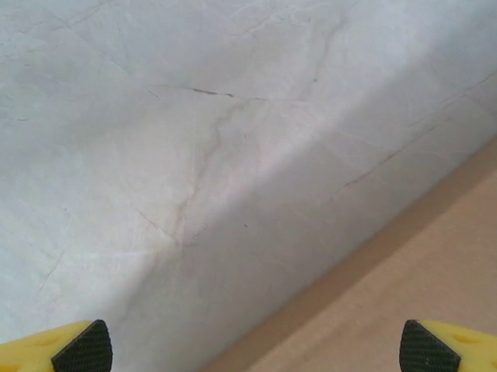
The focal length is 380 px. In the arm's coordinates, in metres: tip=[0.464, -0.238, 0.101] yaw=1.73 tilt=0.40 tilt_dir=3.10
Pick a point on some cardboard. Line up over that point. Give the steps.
Cardboard: pixel (469, 259)
Spot straight below the gripper: (239, 264)
Error right in the picture ≈ 0.079 m
Error up in the picture ≈ 0.011 m
Picture right, in the arm's axes = (cos(yaw), sin(yaw)) = (cos(1.73), sin(1.73)) = (-0.159, 0.987)
Picture up, in the arm's axes = (-sin(yaw), cos(yaw)) = (-0.987, -0.159)
Move = error right × picture right + error up × picture up = 0.079 × (-0.159, 0.987) + 0.011 × (-0.987, -0.159) = (-0.023, 0.076) m
New position = tip + move = (0.464, -0.238) + (-0.023, 0.076) = (0.441, -0.162) m
Length of the move = √((-0.023)² + 0.076²) = 0.079 m
Already lined up (within 0.02 m)? 0.079 ≥ 0.02, so no
